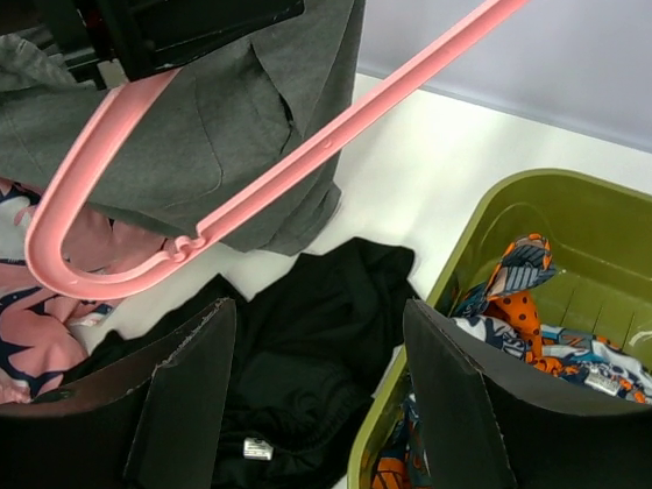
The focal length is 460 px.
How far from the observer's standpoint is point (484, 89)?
0.724 m

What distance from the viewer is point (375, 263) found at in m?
0.570

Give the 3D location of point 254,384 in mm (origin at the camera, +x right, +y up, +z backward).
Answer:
(-74, -145, -469)

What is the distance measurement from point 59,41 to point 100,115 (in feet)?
0.162

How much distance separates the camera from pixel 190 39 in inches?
7.15

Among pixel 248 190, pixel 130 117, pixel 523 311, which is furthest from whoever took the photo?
pixel 523 311

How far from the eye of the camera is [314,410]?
452 mm

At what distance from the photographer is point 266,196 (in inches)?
10.26

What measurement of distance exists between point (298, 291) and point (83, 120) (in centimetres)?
31.3

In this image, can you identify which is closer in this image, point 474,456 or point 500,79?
point 474,456

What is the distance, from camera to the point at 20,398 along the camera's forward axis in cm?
50.0

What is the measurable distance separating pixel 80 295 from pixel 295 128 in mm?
283

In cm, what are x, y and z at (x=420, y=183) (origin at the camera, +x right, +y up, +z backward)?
(13.6, 8.8, -65.7)

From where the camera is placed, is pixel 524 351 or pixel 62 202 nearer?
pixel 62 202

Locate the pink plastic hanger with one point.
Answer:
(337, 132)

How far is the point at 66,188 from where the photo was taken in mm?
202

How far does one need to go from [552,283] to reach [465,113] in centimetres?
31.6

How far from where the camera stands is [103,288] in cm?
24.9
